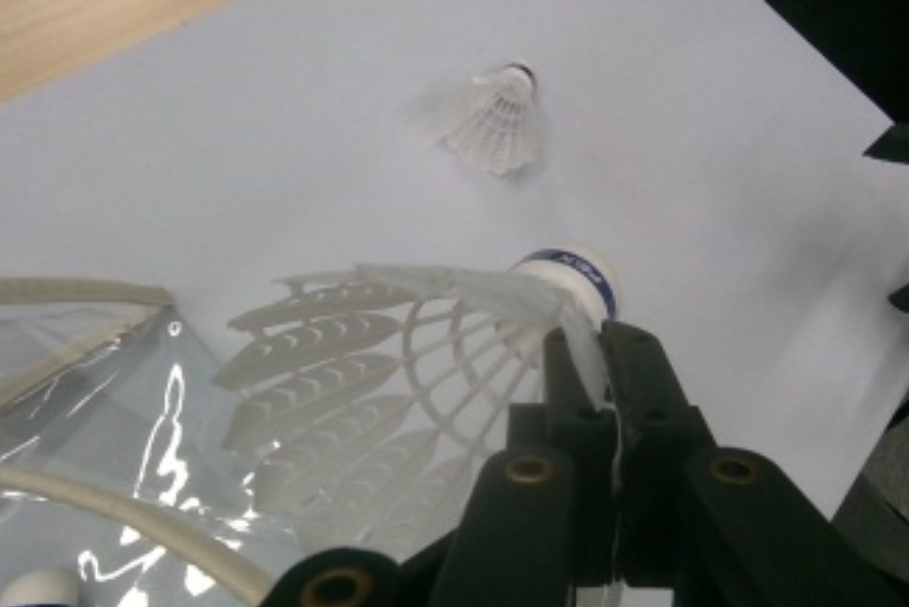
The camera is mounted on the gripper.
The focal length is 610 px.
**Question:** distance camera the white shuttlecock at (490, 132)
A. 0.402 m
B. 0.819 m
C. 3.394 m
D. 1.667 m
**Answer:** A

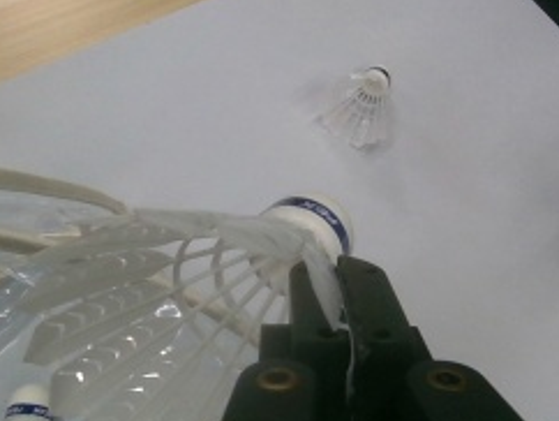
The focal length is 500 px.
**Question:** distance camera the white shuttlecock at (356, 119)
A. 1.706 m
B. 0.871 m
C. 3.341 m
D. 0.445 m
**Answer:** D

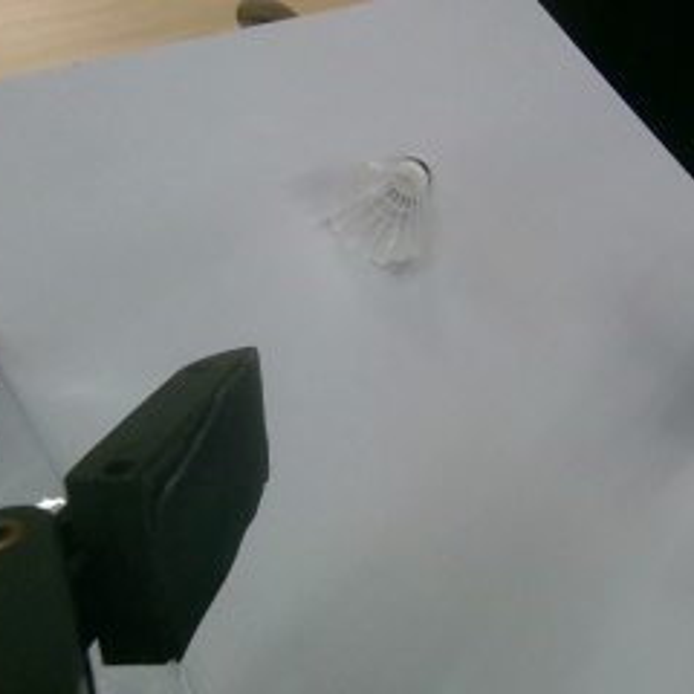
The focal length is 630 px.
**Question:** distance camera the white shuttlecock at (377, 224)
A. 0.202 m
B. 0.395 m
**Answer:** B

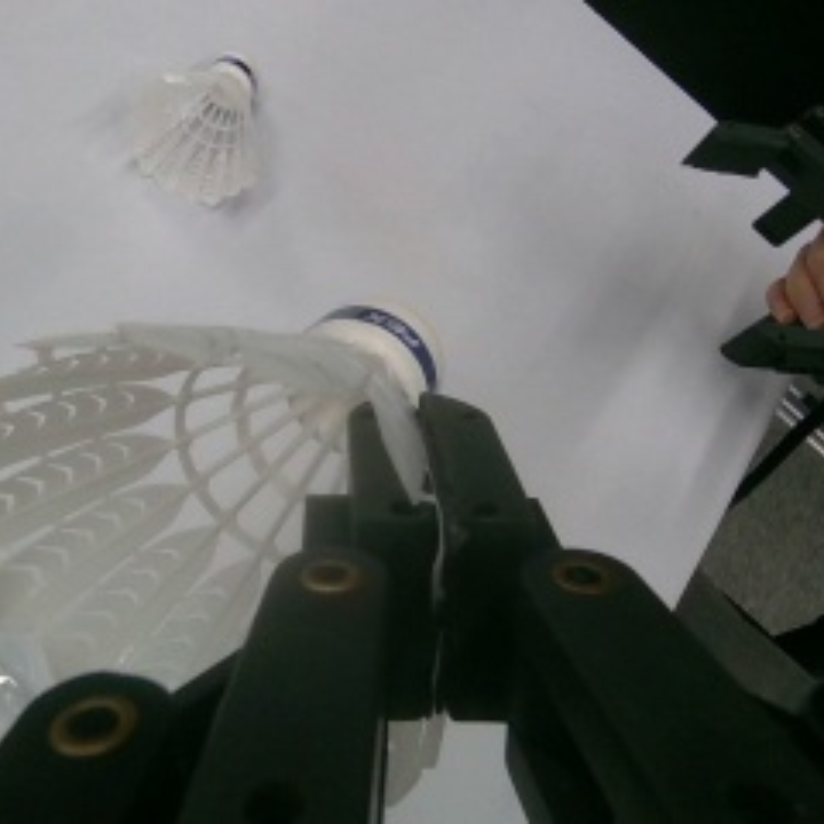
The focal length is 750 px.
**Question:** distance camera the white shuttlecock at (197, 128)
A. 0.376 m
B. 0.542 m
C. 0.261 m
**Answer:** A

